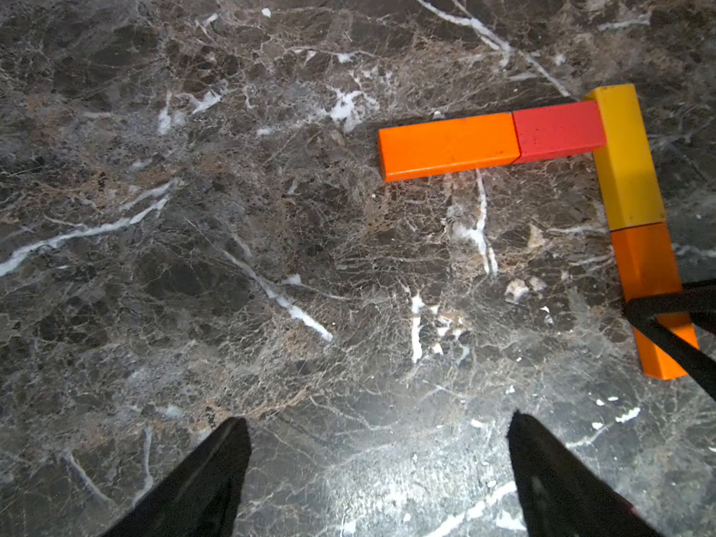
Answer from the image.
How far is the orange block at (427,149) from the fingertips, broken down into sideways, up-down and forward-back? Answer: Right: 0.03 metres, up: 0.05 metres, forward: 0.14 metres
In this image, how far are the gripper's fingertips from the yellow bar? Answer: Roughly 0.22 metres
